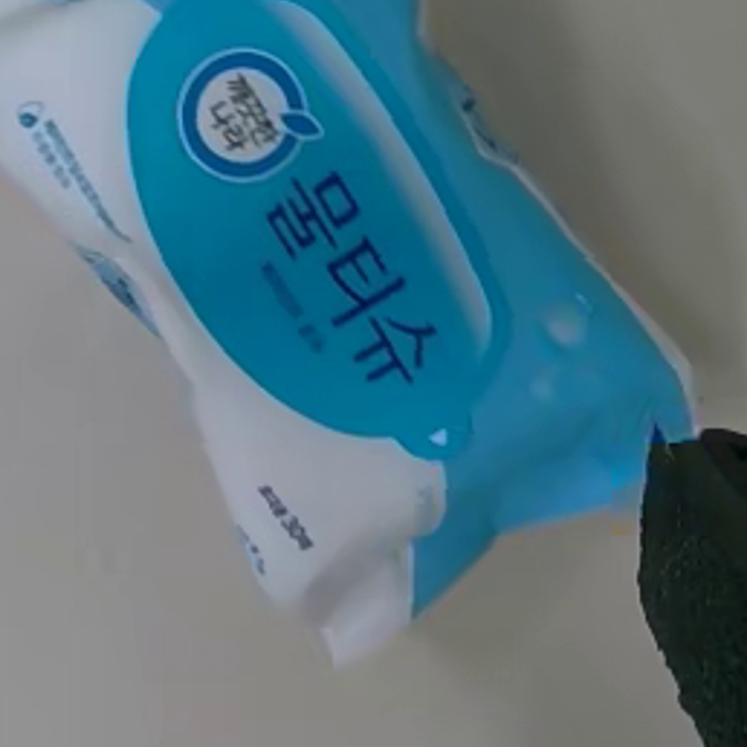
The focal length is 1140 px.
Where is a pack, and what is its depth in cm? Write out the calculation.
Pixel: (334, 267)
Edge pixels: (127, 306), (468, 97)
Size in pixels = √((468 - 127)² + (306 - 97)²) = 400 px
Actual size ≈ 6.8 cm
Depth = focal length · actual size / size in pixels = 1140 · 6.8 / 400 = 19.4 cm
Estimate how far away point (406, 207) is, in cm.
17.9
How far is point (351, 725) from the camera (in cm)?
25.4
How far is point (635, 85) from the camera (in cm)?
22.6
